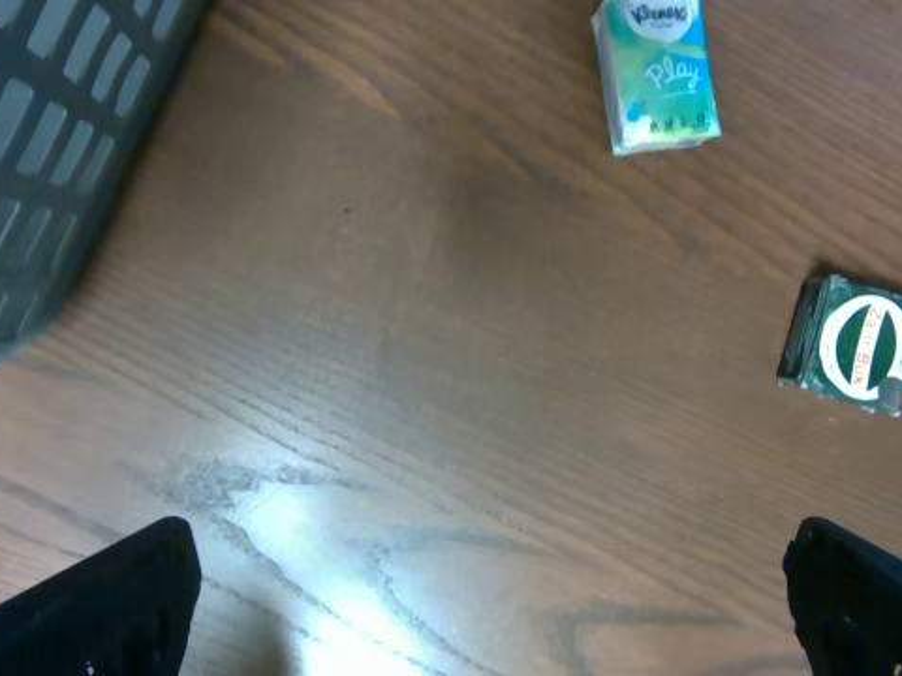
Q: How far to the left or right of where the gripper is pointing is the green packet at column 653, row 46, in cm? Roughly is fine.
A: 8 cm to the right
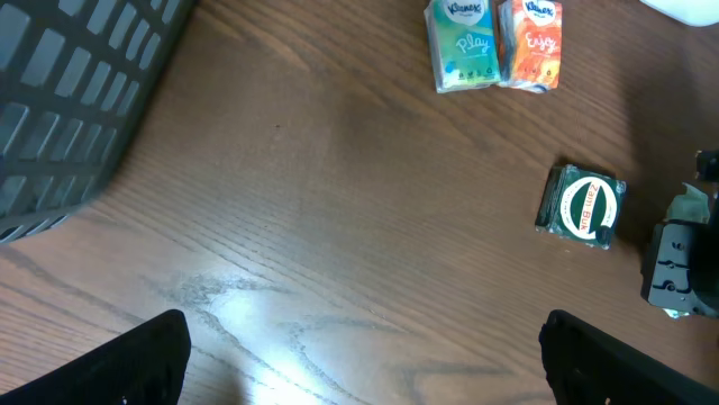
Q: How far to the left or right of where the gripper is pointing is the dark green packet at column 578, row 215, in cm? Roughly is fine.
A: 19 cm to the right
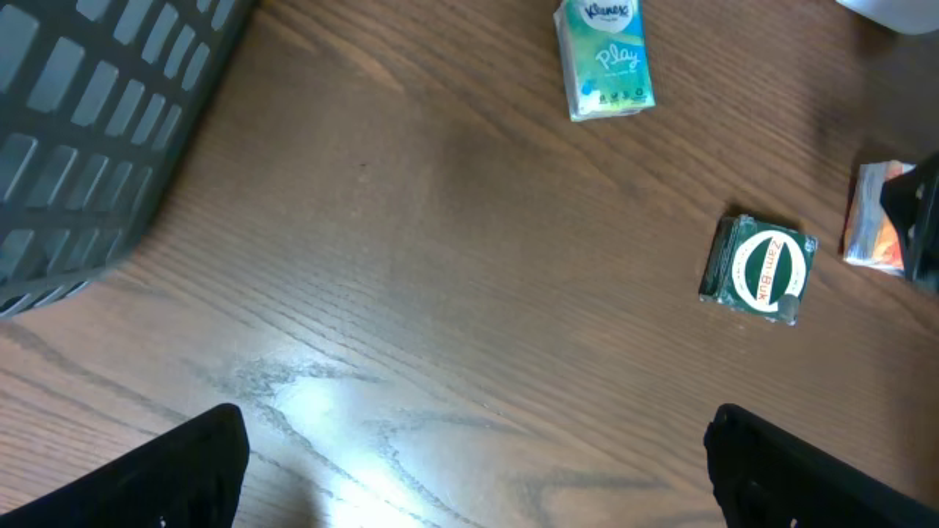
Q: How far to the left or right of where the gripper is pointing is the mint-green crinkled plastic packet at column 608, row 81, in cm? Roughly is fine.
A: 9 cm to the right
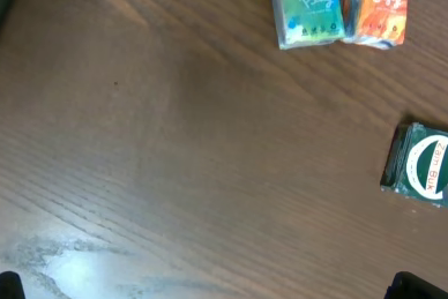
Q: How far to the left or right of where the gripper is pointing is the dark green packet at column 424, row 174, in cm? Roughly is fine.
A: 19 cm to the right
